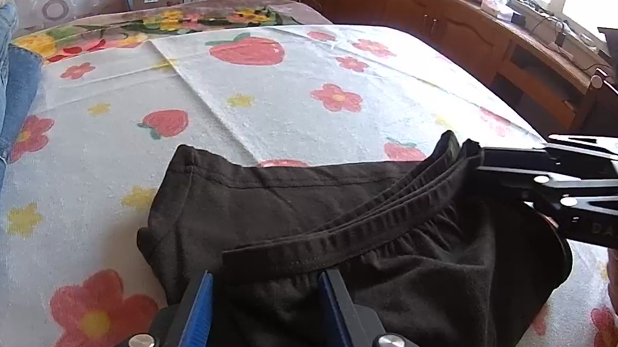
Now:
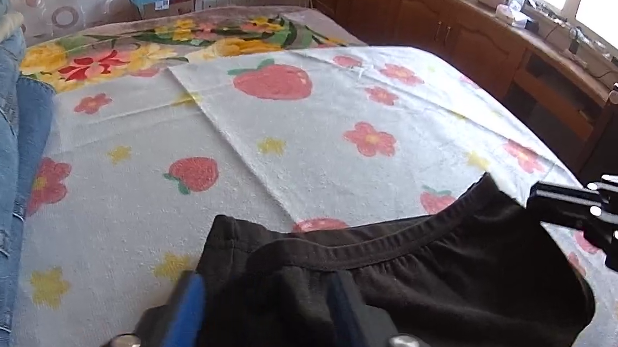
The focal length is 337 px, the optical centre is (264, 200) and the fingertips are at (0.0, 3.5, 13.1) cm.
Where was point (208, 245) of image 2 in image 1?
[169, 170]
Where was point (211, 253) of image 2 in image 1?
[171, 176]
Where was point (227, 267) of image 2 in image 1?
[185, 189]
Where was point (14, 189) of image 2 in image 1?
[0, 129]
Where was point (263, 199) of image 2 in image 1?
[229, 142]
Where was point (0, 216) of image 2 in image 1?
out of view
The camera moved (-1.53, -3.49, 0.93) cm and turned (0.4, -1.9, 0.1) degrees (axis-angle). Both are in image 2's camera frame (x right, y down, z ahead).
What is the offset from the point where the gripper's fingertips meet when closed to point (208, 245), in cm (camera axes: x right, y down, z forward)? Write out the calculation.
Same point in image 1: (169, 170)
Lens distortion: small
Without the rotation = (169, 170) rotated by (-0.4, 1.9, -0.1) degrees = (181, 173)
Shift in y = 173 − 245 = -72 px
Pixels from centre = 173 − 200 = -27 px
Depth = (focal length × move down − pixels from centre × move ahead) / shift = (337 × (-3.49) − (-27) × 0.93) / (-72) = (-1176.13 − (-25.11)) / (-72) = -1151.02 / (-72) = 16.0 cm
Right of the camera = (x − centre x) × depth / focal length = (208 − 264) × 16.0 / 337 = -2.7 cm
Down from the camera = (y − centre y) × depth / focal length = (245 − 200) × 16.0 / 337 = 2.1 cm
Offset = (right, down, depth) − fingertips = (-2.7, 2.1, 16.0) − (0.0, 3.5, 13.1) = (-2.7, -1.4, 2.9) cm
Would closing now pinch that exact spot? no
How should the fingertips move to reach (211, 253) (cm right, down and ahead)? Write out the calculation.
Same point in image 1: (171, 176)
Lens distortion: small
Without the rotation = (171, 176) rotated by (-0.4, 1.9, -0.1) degrees = (183, 179)
Shift in y = 179 − 253 = -74 px
Pixels from centre = 179 − 200 = -21 px
Depth = (focal length × move down − pixels from centre × move ahead) / shift = (337 × (-3.49) − (-21) × 0.93) / (-74) = (-1176.13 − (-19.53)) / (-74) = -1156.6 / (-74) = 15.6 cm
Right of the camera = (x − centre x) × depth / focal length = (211 − 264) × 15.6 / 337 = -2.5 cm
Down from the camera = (y − centre y) × depth / focal length = (253 − 200) × 15.6 / 337 = 2.5 cm
Offset = (right, down, depth) − fingertips = (-2.5, 2.5, 15.6) − (0.0, 3.5, 13.1) = (-2.5, -1.0, 2.5) cm
Would closing now pinch that exact spot? no
